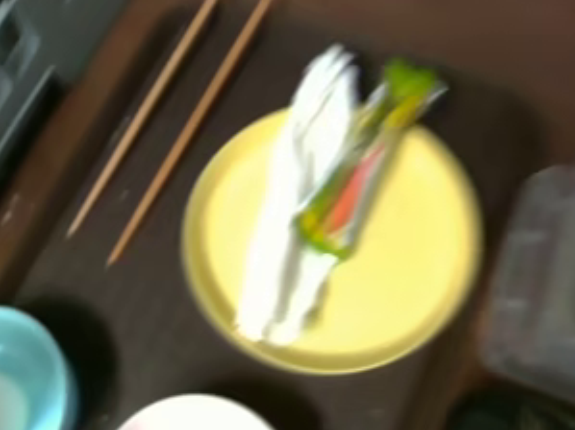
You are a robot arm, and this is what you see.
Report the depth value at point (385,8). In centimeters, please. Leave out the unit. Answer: 49.5
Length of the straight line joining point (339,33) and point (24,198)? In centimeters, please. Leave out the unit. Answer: 27.4
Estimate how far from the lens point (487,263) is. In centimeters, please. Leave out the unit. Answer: 41.3
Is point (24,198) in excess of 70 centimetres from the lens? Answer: Nope
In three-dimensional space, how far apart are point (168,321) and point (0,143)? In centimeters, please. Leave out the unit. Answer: 18.5
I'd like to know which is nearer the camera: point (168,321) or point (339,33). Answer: point (168,321)
